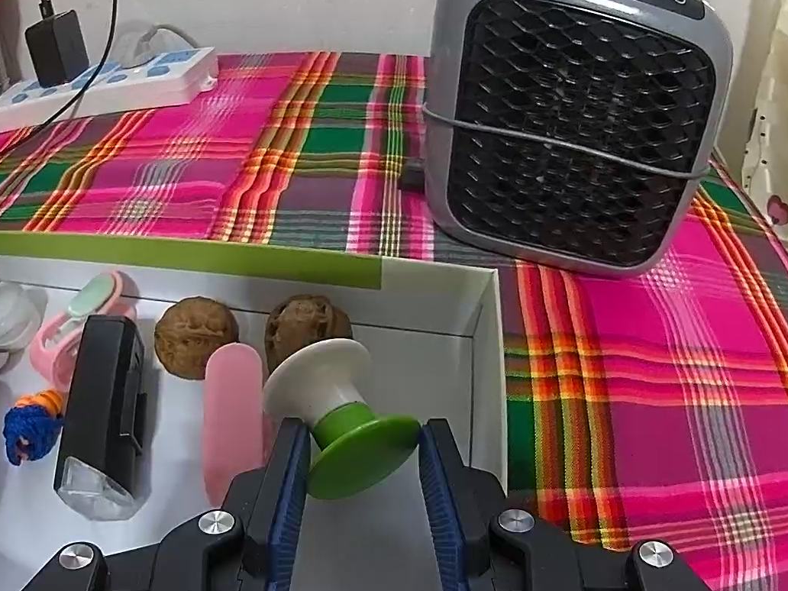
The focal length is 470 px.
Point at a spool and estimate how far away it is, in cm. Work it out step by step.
Position in the image: (314, 386)
Endpoints: (306, 347), (376, 483)
Size in the image = √((376 − 306)² + (483 − 347)²) = 153 px
Actual size ≈ 4.1 cm
Depth = focal length × actual size ÷ size in the image = 470 × 4.1 ÷ 153 = 12.6 cm
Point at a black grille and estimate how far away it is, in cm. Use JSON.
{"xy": [547, 69], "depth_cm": 13.4}
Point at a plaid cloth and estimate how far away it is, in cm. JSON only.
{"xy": [687, 403], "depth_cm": 15.2}
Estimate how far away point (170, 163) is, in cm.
26.0
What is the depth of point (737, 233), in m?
0.23
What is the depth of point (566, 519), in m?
0.13
